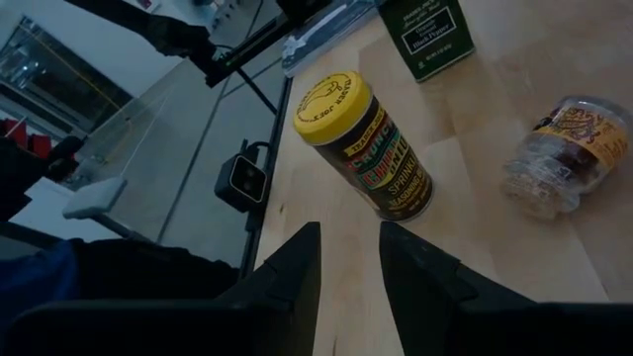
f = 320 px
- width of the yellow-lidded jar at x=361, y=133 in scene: 2 inches.
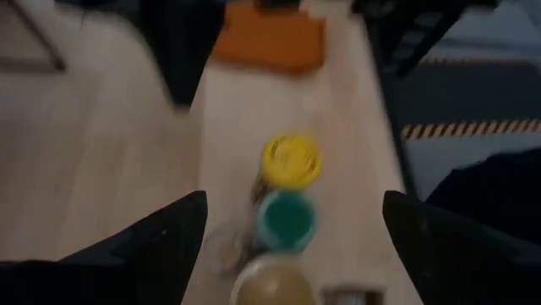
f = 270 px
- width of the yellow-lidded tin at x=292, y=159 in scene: 2 inches.
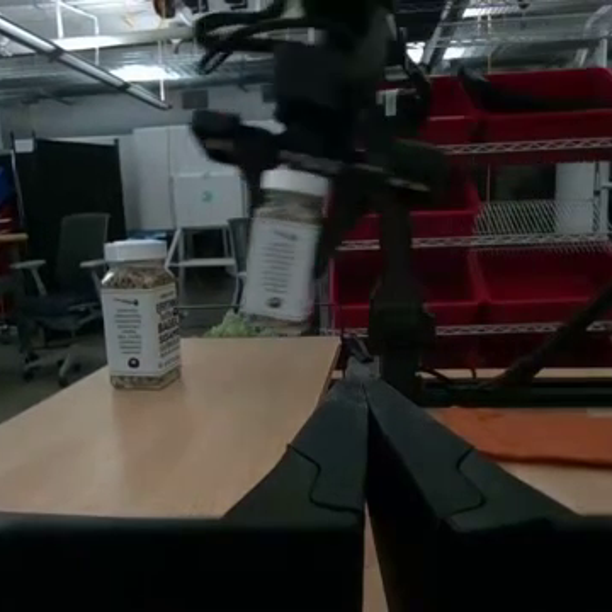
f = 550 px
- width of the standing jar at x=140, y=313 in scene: 2 inches.
